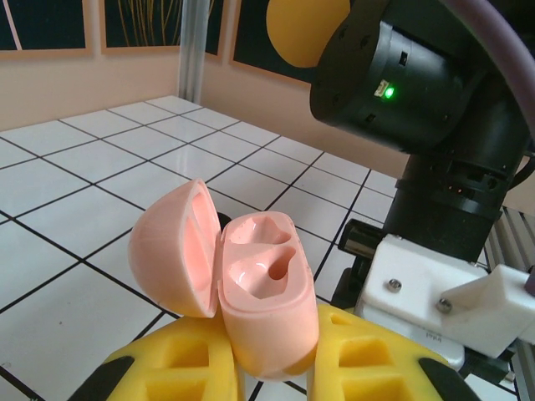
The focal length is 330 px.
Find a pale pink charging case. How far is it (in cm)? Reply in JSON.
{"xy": [267, 287], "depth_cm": 7.6}
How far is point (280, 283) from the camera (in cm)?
7.5
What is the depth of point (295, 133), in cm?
76.4
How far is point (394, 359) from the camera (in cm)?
6.3
